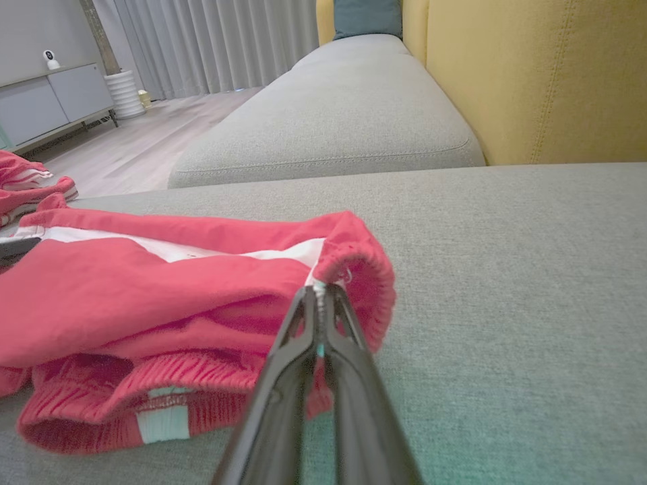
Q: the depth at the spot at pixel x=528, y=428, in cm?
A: The camera is 12.0 cm from the spot at pixel x=528, y=428.
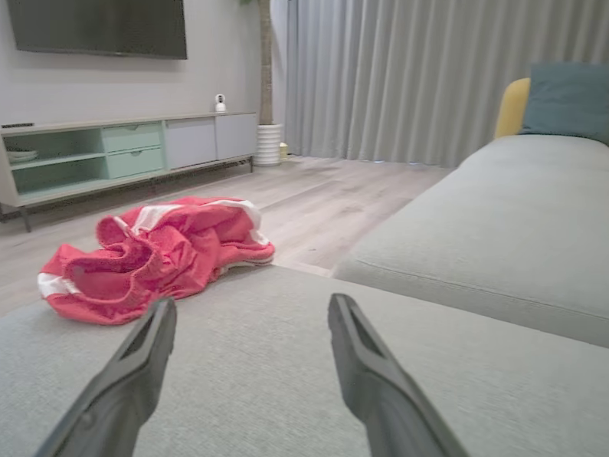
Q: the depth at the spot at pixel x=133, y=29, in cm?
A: The camera is 245.0 cm from the spot at pixel x=133, y=29.
